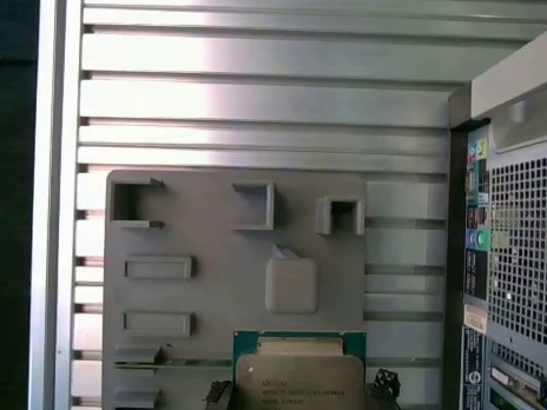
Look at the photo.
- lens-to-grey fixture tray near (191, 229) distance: 39.0 cm
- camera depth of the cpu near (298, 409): 15.3 cm
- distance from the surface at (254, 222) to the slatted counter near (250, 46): 15.0 cm
